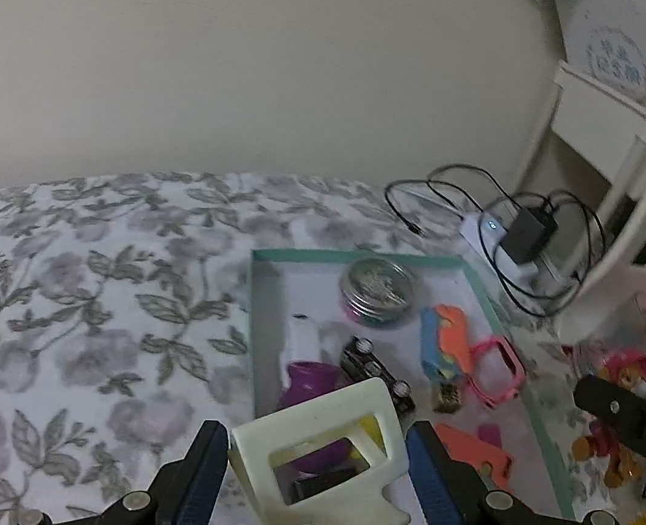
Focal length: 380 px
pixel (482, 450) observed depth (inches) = 9.0
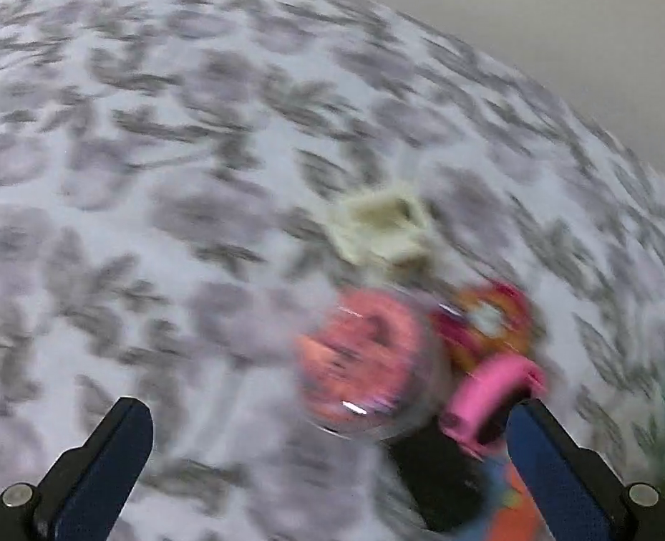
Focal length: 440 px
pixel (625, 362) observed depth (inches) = 10.2
